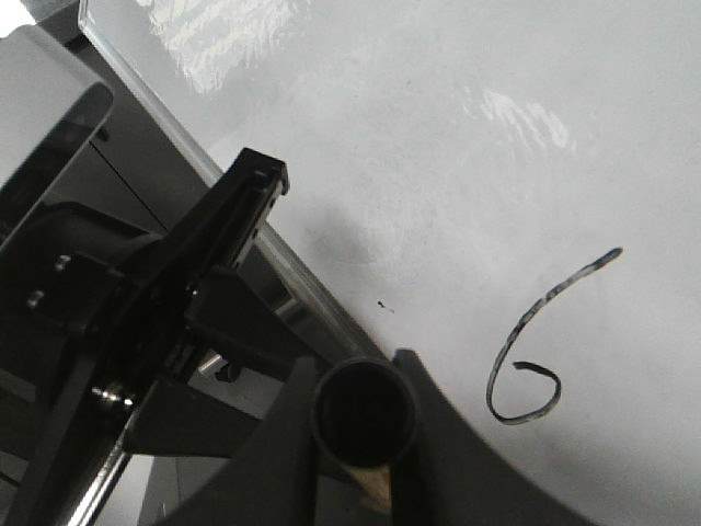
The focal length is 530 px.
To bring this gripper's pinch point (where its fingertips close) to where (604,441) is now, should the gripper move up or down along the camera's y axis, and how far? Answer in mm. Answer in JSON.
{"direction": "down", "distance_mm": 38}

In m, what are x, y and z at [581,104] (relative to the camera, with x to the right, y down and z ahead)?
(0.085, -0.055, 0.203)

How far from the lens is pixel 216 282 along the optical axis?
0.177m

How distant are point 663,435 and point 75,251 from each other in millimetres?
201

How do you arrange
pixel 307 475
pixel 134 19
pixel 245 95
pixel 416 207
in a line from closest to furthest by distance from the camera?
pixel 307 475, pixel 416 207, pixel 245 95, pixel 134 19

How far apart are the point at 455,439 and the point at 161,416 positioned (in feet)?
0.374

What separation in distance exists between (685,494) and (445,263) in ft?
0.408

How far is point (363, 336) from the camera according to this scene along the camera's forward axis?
296 mm

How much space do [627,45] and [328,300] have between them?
0.654 feet

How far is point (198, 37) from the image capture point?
1.485ft

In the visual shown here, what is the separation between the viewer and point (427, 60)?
260 mm

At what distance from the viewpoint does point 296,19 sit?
0.346 metres

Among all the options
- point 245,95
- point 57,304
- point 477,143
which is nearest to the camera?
point 57,304

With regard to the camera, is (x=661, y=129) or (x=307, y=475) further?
(x=661, y=129)

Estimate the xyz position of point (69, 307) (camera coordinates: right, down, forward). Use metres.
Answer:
(-0.082, 0.016, 0.156)

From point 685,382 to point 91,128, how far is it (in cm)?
19.9

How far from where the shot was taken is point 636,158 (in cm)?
18.8

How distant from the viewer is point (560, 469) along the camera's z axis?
212mm

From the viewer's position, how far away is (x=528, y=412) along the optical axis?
0.729 ft

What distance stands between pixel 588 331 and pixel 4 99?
19.5 cm

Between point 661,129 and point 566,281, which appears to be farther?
point 566,281

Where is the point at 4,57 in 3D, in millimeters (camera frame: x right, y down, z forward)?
(-77, -43, 118)

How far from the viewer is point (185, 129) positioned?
1.566 ft

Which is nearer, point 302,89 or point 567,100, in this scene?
point 567,100

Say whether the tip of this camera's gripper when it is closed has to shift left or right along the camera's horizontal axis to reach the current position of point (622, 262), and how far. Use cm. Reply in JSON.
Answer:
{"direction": "right", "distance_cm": 9.4}

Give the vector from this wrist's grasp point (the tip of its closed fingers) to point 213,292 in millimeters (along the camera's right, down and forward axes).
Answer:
(-47, -19, 58)

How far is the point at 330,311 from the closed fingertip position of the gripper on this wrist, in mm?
198
